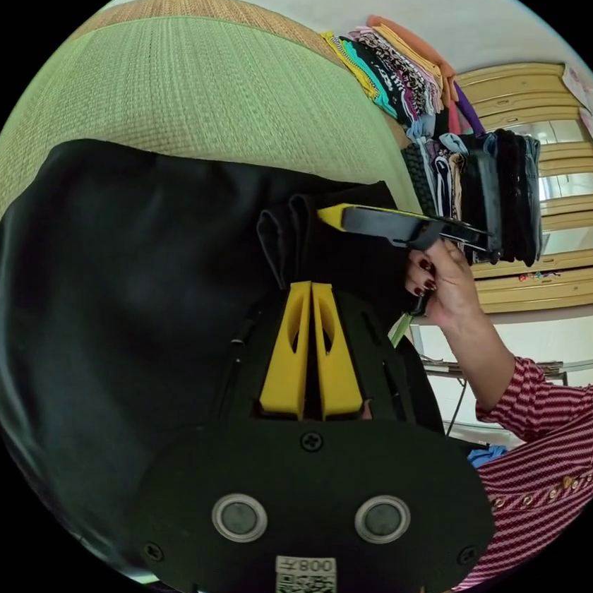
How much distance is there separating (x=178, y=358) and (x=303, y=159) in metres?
0.23

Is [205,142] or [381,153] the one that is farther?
[381,153]

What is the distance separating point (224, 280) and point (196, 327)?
0.04 m

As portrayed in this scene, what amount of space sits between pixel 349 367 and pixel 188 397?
11.1 centimetres

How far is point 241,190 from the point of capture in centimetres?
13.4

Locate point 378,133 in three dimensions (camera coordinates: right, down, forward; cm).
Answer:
(19.2, -40.2, 36.4)

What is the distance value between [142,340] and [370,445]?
12.9 centimetres

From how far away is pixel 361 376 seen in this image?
0.228ft

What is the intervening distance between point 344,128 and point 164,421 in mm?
440

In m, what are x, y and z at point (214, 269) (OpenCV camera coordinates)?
(-0.055, -0.018, 0.128)

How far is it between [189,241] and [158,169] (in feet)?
0.19

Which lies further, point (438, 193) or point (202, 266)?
point (438, 193)

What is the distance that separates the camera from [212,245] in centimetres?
12.6

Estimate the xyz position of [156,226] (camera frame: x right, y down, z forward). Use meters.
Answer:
(-0.090, -0.043, 0.105)

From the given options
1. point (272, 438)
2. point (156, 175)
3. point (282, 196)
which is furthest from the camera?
point (282, 196)

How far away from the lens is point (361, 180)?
272 millimetres

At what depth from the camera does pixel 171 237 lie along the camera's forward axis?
11.1 centimetres

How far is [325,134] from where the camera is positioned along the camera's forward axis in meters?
0.23

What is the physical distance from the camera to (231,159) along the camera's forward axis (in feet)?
0.47

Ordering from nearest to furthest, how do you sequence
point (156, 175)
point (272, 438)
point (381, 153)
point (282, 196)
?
point (272, 438)
point (156, 175)
point (282, 196)
point (381, 153)

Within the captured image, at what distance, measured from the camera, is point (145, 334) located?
0.337 feet

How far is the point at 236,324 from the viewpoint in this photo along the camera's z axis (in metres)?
0.14
